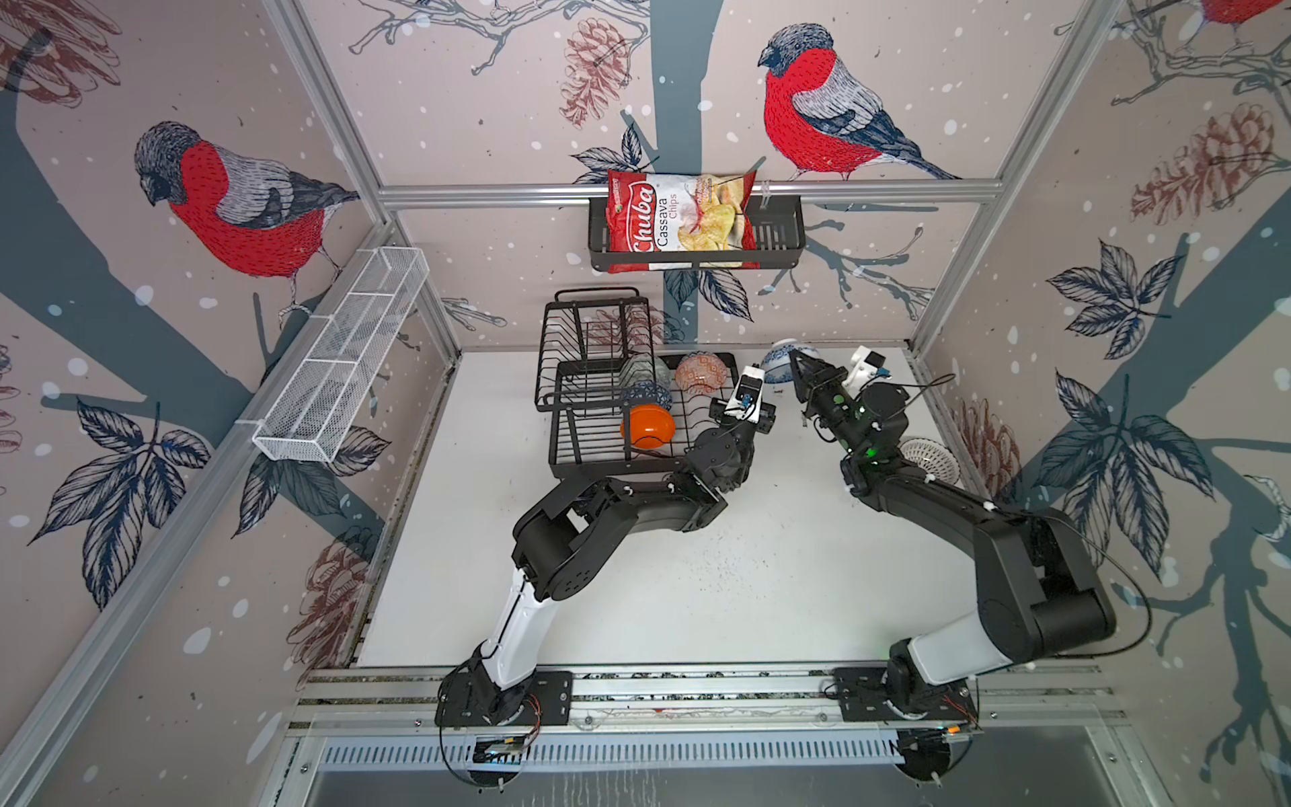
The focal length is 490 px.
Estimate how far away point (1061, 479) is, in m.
0.836
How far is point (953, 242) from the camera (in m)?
1.078
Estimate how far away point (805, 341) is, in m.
1.306
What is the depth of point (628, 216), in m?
0.912
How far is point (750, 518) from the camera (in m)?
0.940
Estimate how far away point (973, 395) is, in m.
1.073
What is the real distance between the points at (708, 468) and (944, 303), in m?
0.866
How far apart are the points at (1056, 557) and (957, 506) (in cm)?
9.3
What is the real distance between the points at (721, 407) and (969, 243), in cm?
72.1
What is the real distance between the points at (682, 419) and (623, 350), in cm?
20.8
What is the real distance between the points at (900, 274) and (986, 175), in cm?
24.6
